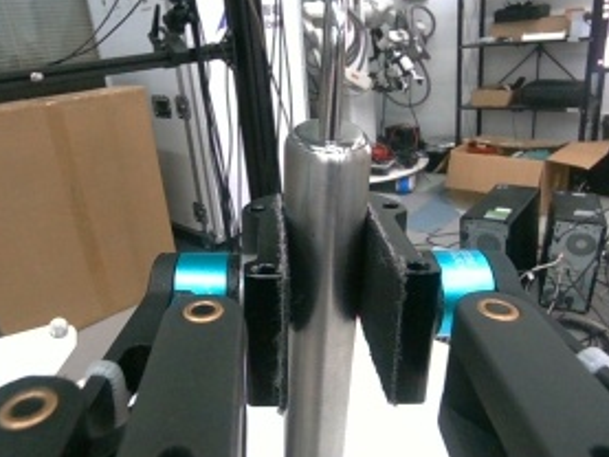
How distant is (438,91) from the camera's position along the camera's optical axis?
3.346m

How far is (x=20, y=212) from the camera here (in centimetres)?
166.5

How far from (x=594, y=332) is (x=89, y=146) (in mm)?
1880

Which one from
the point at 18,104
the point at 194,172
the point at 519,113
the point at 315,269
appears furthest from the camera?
the point at 519,113

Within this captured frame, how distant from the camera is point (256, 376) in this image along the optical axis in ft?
0.275

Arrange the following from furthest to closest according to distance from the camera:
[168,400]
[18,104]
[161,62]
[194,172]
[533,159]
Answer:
[533,159] → [194,172] → [18,104] → [161,62] → [168,400]

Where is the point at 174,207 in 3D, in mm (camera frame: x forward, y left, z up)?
(2454, 679, 110)

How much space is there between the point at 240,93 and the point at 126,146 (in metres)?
0.704

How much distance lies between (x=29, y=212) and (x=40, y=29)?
4.098ft

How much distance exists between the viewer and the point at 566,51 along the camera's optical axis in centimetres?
287.6

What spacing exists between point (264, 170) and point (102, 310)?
1024mm

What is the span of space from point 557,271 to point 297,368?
1796 millimetres

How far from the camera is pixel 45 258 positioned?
5.779 feet

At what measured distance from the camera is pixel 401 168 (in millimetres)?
3105

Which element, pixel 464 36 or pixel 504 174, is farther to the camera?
pixel 464 36

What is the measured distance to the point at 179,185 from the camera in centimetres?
235.8

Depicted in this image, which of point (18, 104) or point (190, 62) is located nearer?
point (190, 62)

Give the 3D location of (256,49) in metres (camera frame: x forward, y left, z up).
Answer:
(1.350, 0.140, 0.514)

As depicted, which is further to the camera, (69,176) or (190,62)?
(69,176)

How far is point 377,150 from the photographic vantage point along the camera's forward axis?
3.027 meters

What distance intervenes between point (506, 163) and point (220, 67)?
1.647 m

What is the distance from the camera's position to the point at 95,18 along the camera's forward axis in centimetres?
245.9

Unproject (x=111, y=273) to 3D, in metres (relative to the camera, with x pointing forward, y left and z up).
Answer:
(1.954, 0.812, -0.189)
